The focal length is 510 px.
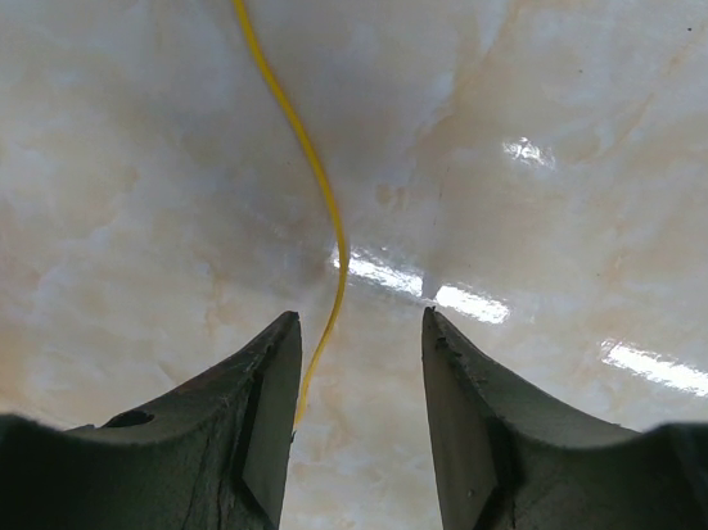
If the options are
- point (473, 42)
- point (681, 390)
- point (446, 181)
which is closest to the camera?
point (473, 42)

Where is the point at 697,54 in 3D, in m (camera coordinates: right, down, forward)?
(0.078, -0.048, 0.109)

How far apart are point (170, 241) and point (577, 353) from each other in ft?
0.443

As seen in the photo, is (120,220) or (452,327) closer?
(452,327)

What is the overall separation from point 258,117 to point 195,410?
0.079m

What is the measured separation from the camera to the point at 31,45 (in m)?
0.126

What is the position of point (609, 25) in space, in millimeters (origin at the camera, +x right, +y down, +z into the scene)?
(57, -54, 108)

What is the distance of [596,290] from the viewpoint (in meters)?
0.148

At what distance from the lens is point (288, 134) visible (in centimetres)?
13.2

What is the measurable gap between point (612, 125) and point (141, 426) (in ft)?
0.393

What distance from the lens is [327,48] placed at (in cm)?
11.8

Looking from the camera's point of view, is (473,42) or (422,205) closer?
(473,42)

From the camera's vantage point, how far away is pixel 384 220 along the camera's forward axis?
14.3cm

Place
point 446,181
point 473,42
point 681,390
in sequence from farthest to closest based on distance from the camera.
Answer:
point 681,390 > point 446,181 > point 473,42

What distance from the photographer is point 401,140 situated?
12.9 centimetres

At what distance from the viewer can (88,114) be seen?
13.5cm

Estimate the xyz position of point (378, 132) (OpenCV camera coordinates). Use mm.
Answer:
(6, -34, 128)

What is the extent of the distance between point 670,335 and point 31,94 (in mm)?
198

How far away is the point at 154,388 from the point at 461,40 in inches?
6.47

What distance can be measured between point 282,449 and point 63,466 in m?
0.085

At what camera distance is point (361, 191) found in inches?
5.46

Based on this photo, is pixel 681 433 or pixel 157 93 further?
pixel 157 93

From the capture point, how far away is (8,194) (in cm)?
15.3
